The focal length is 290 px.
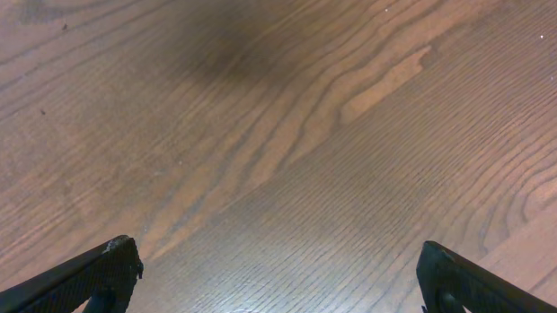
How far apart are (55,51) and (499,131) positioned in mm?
447

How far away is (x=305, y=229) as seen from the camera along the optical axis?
27.6cm

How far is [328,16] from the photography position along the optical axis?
11.64 inches

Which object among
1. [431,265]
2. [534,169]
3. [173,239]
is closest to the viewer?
[431,265]

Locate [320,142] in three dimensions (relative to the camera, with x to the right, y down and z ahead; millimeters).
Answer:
(40, -14, 284)

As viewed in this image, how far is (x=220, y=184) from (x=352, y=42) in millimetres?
193

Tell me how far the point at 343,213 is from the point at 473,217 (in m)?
0.129

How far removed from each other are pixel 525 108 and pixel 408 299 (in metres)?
0.225

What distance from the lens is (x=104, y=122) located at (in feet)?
0.904

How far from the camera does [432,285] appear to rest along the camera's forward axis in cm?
8.5

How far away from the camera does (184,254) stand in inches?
10.56

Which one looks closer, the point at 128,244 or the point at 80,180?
the point at 128,244

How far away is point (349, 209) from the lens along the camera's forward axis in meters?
0.279

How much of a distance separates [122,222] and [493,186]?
0.360 meters

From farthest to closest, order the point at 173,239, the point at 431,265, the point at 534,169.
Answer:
the point at 534,169
the point at 173,239
the point at 431,265

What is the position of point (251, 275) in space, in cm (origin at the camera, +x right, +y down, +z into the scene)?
(-2.5, 11.1, 26.9)

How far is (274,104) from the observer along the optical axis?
28.5 cm

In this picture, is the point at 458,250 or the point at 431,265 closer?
the point at 431,265

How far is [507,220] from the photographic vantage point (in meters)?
0.286

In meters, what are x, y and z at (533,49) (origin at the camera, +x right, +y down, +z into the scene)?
(0.263, -0.111, 0.303)

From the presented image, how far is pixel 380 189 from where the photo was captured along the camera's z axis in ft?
0.927

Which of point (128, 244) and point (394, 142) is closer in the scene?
point (128, 244)

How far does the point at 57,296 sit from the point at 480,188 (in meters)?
0.334
